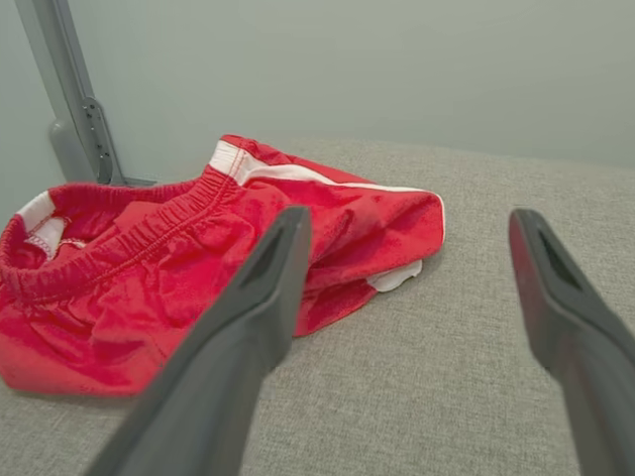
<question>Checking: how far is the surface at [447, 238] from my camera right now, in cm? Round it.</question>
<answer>30 centimeters</answer>
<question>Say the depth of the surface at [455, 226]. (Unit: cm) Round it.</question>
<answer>31 centimeters</answer>
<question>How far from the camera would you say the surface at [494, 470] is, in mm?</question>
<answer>190 millimeters</answer>
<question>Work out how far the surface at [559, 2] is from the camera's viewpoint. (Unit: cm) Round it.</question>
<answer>56 centimeters</answer>
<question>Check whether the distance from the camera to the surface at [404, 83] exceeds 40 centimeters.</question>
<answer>yes</answer>
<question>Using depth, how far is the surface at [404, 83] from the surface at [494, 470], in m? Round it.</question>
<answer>0.60 meters</answer>
